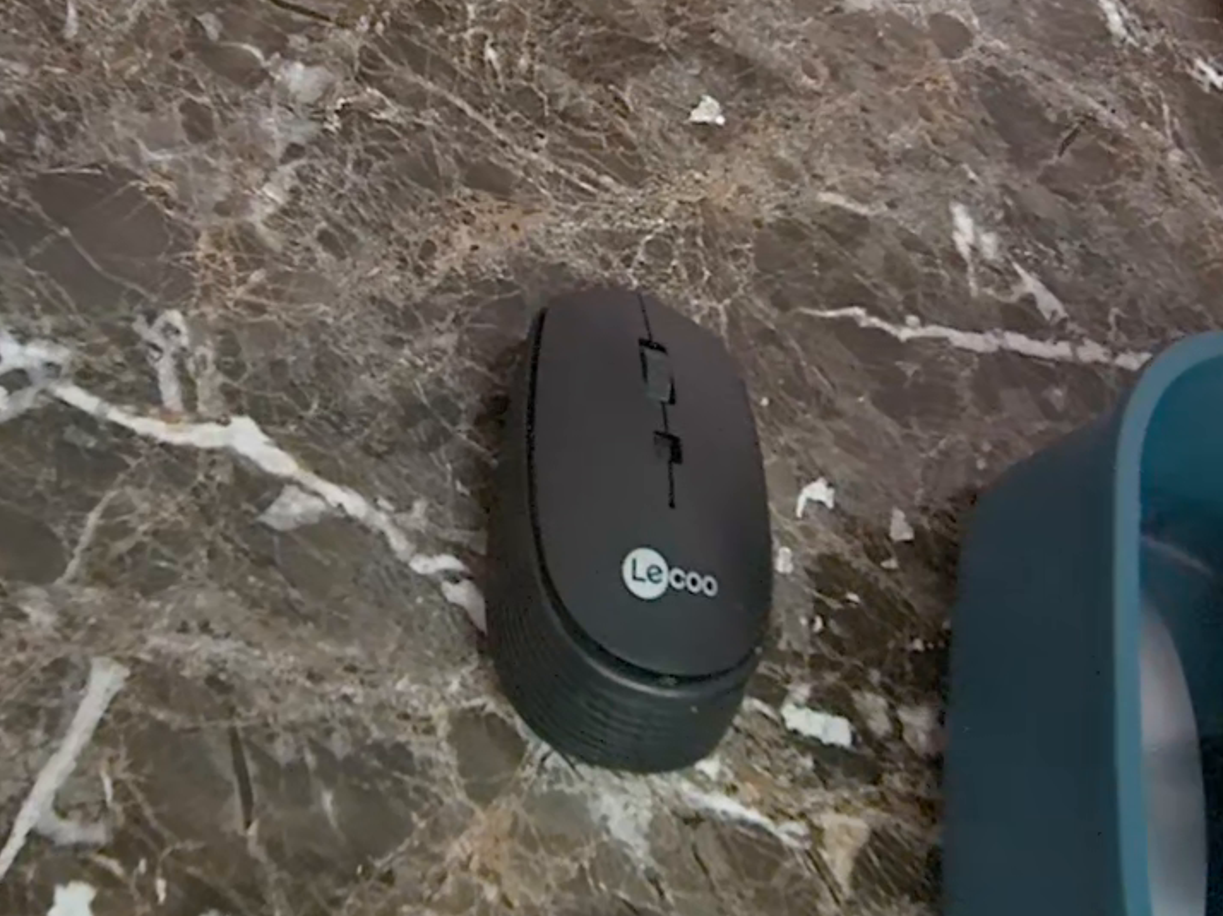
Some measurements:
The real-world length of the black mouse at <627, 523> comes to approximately 0.09 m.
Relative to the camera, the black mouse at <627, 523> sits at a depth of 0.23 m.
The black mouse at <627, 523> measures 0.06 m across.
